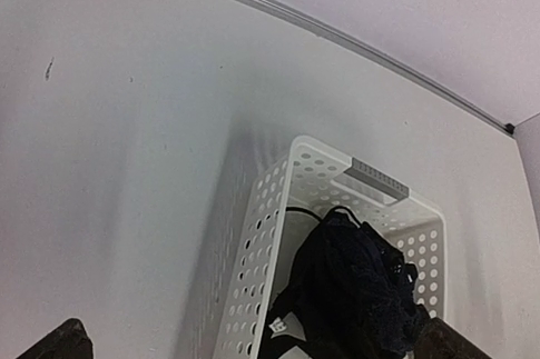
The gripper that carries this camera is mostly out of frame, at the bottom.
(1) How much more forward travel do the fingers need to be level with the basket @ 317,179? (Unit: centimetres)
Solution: 24.8 centimetres
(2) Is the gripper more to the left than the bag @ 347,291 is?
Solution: yep
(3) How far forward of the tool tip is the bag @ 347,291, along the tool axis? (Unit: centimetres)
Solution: 13.2 centimetres
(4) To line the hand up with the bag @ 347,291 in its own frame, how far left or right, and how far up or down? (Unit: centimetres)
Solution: right by 6.8 centimetres; down by 11.9 centimetres
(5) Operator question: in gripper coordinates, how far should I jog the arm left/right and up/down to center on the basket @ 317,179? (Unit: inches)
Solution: right by 2.3 inches; down by 3.5 inches
